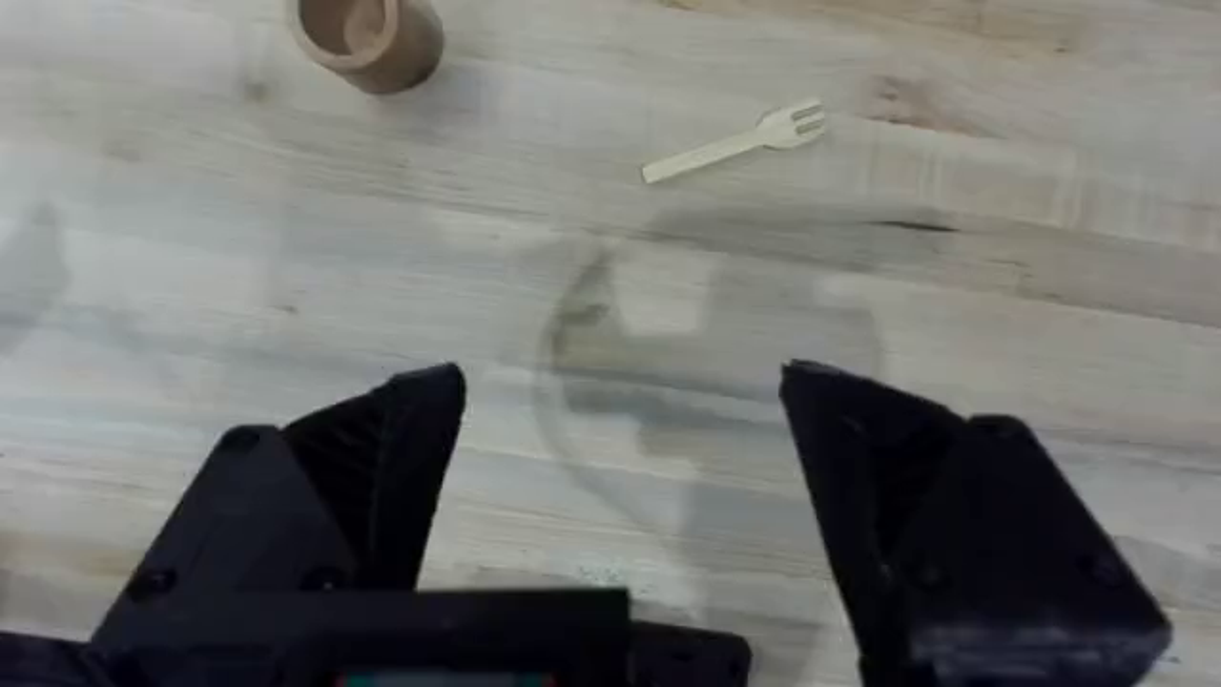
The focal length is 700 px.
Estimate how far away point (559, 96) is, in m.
0.415
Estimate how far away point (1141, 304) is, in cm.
42.4
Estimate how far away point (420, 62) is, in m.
0.396
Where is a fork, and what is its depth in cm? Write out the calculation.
Location: (735, 142)
Endpoints: (642, 176), (824, 115)
Apparent size = √((824 - 642)² + (176 - 115)²) = 192 px
Physical size ≈ 11.4 cm
Depth = focal length × physical size / apparent size = 700 × 11.4 / 192 = 41.6 cm
